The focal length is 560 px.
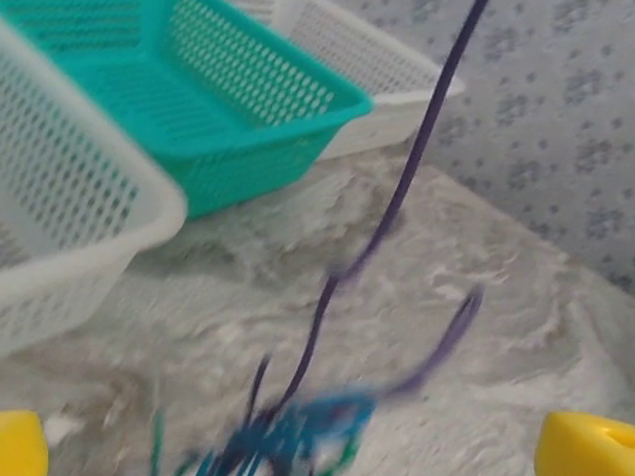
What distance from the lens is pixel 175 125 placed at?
0.58 meters

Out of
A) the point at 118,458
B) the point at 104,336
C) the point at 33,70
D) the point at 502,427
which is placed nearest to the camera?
the point at 118,458

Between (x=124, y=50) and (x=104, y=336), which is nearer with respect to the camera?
(x=104, y=336)

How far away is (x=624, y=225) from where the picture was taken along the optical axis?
0.71 metres

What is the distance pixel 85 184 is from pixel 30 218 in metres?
0.07

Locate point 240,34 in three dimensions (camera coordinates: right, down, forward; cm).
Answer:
(-8.4, -22.1, 59.9)

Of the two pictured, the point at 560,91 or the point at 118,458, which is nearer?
the point at 118,458

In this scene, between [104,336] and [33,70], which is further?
[33,70]

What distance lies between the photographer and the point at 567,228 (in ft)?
2.45

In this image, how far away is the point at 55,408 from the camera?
0.990 feet

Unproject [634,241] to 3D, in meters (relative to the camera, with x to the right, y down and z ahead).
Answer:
(0.391, 0.004, 0.709)

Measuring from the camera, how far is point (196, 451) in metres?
0.32

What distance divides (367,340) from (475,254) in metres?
0.22

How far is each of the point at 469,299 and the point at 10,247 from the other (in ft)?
1.30

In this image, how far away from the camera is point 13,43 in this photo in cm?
39.0

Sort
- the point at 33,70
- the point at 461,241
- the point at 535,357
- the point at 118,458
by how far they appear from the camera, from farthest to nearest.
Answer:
the point at 461,241 > the point at 535,357 > the point at 33,70 > the point at 118,458

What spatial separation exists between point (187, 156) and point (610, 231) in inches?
22.82

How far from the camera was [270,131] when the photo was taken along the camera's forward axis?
41.7 cm

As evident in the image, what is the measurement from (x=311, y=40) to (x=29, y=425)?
826mm

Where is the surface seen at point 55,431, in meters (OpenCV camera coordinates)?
(-0.142, 0.105, 0.292)

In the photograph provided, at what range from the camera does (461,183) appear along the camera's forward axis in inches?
31.93

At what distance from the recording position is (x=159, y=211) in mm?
307

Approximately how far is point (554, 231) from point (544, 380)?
328mm
